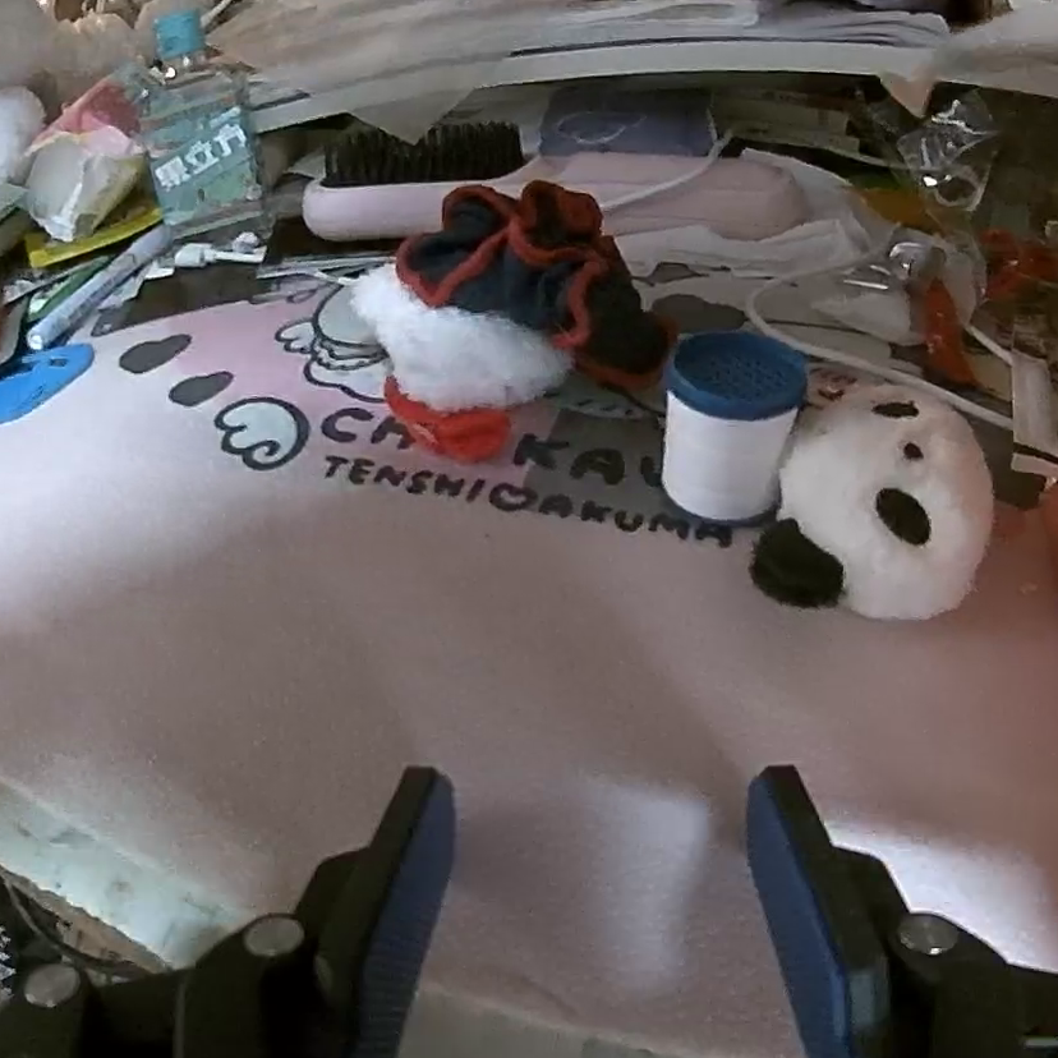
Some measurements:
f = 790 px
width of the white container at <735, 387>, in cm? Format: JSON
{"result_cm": 2.6}
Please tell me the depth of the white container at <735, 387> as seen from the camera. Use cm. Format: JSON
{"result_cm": 15.6}
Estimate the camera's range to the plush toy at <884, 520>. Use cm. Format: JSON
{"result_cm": 14.6}
